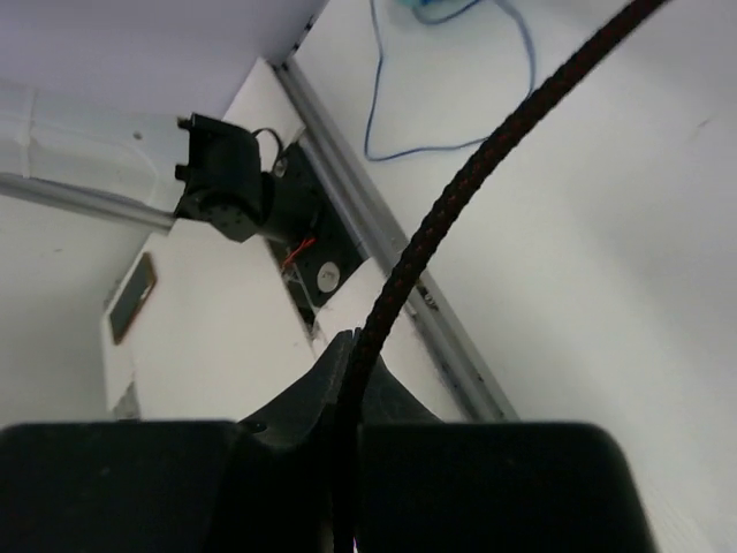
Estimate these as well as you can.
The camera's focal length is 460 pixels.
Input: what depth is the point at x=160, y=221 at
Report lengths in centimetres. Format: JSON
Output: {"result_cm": 72}
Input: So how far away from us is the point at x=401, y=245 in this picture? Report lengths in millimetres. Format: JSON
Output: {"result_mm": 395}
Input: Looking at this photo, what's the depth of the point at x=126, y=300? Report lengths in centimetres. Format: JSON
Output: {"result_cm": 79}
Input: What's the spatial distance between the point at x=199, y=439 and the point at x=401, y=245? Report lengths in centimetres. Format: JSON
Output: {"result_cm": 37}
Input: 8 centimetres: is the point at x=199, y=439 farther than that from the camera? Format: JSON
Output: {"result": false}
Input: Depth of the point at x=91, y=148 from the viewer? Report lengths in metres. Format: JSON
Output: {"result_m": 0.32}
